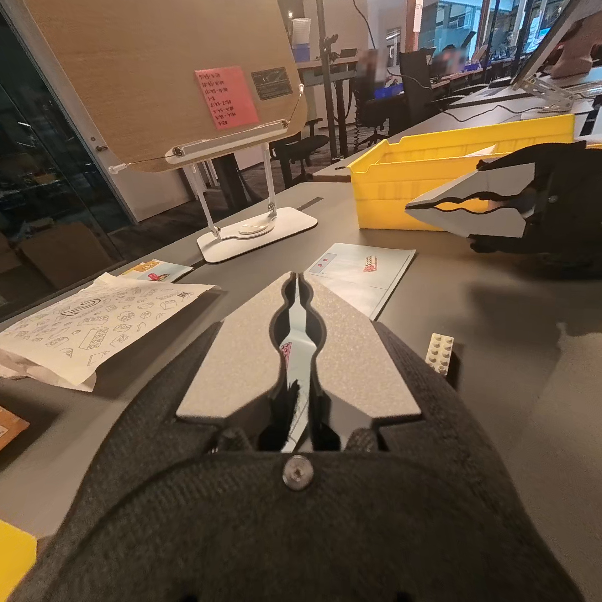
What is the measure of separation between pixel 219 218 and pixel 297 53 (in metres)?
1.65

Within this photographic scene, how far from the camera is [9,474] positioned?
0.20m

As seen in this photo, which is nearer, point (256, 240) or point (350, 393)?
point (350, 393)

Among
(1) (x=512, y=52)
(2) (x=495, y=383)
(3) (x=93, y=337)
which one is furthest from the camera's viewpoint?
(1) (x=512, y=52)

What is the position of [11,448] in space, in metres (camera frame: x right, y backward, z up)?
(-0.250, -0.219, -0.127)

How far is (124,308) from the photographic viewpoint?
29.9cm

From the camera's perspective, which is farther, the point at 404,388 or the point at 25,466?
the point at 25,466

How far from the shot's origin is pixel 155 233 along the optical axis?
117.49 inches

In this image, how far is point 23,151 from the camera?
2.86 m

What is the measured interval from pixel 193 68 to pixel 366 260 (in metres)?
0.38

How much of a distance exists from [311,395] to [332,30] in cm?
714.9

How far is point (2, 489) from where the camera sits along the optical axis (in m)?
0.19

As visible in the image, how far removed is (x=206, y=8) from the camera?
368 millimetres

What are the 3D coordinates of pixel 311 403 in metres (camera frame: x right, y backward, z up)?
(0.008, -0.189, -0.077)

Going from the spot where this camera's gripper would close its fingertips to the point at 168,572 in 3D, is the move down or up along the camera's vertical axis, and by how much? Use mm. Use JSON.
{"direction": "down", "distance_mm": 57}

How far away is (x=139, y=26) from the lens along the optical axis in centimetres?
33.3

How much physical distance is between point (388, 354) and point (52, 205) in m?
4.50

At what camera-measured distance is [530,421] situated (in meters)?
0.16

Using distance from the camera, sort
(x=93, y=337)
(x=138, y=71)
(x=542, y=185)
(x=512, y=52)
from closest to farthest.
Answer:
(x=542, y=185) < (x=93, y=337) < (x=138, y=71) < (x=512, y=52)

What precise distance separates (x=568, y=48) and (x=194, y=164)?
2134 mm

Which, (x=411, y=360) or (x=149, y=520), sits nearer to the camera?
(x=149, y=520)

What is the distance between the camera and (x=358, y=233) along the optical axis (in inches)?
16.77

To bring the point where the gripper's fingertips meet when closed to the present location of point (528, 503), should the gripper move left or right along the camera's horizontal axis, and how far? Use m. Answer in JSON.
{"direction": "right", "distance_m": 0.121}

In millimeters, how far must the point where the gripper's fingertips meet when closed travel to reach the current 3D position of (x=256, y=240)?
348

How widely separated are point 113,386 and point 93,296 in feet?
0.53

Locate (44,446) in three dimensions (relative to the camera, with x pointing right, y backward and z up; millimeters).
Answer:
(-217, -213, -123)

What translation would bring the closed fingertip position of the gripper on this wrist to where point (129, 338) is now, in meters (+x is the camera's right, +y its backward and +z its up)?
(-0.173, -0.103, -0.053)
